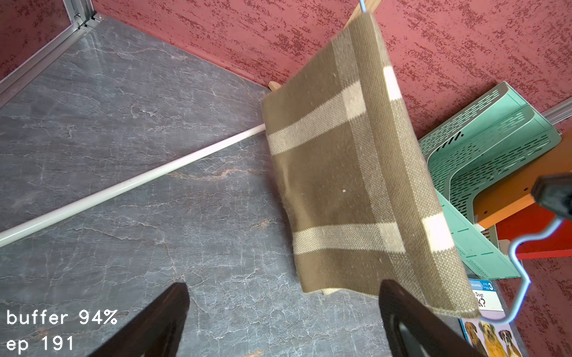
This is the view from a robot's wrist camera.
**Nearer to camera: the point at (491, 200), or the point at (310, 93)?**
The point at (310, 93)

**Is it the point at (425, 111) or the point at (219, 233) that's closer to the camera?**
The point at (219, 233)

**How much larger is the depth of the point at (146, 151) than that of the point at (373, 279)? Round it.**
Around 10 centimeters

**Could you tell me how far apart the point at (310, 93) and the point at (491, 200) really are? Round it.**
Around 55 centimeters

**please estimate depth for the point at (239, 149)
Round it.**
Around 41 centimeters

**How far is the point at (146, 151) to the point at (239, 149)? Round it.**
Around 16 centimeters

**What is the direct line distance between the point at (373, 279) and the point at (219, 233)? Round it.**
Around 23 centimeters

